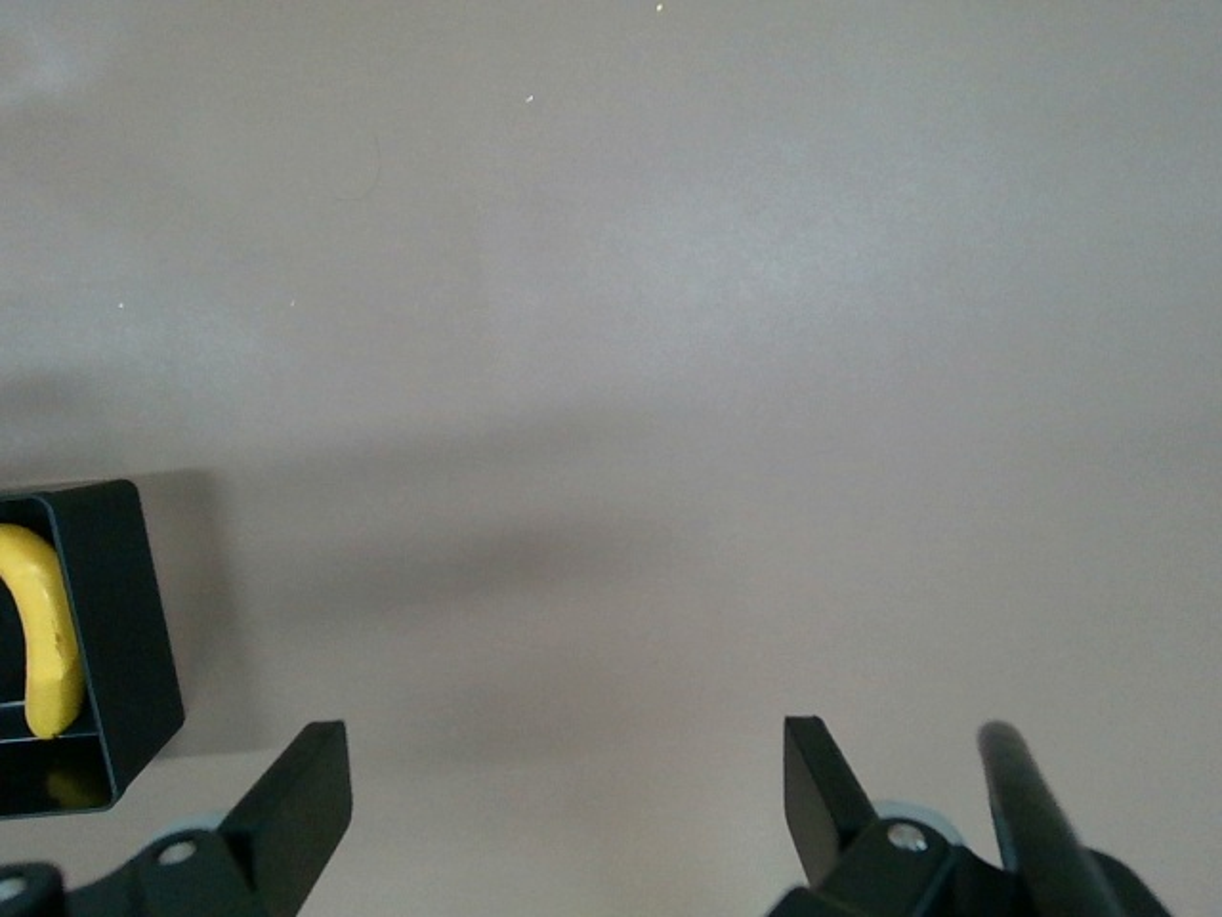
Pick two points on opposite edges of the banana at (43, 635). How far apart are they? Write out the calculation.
True span ≈ 16.4 cm
Edge pixels: (24, 527), (61, 732)
Span in pixels = √((61 - 24)² + (732 - 527)²) = 208 px
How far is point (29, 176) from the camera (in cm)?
56.1
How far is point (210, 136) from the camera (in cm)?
55.3
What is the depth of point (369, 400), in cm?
58.2
